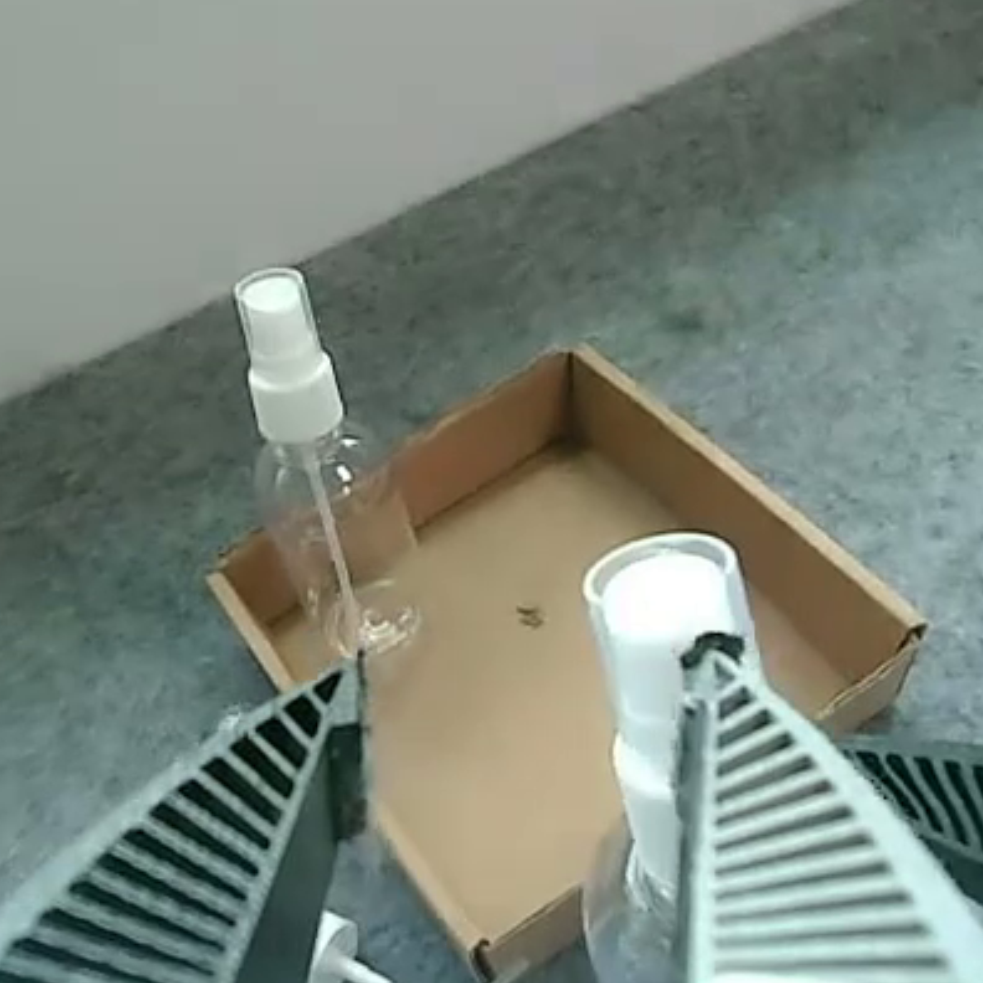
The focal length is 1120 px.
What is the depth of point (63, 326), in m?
0.492
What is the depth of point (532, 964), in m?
0.301
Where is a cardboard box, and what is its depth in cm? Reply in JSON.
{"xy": [559, 465], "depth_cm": 41.4}
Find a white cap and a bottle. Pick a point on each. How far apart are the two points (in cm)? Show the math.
White cap: at (294, 390), depth: about 28.8 cm
Bottle: at (333, 507), depth: about 32.0 cm
Offset in the image plane: about 3.1 cm
Depth offset = 32.0 - 28.8 = 3.2 cm
Total distance = sqrt(offset in the image plane^2 + depth offset^2) = sqrt(3.1^2 + 3.2^2) = 4.5 cm
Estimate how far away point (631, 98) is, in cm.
54.8
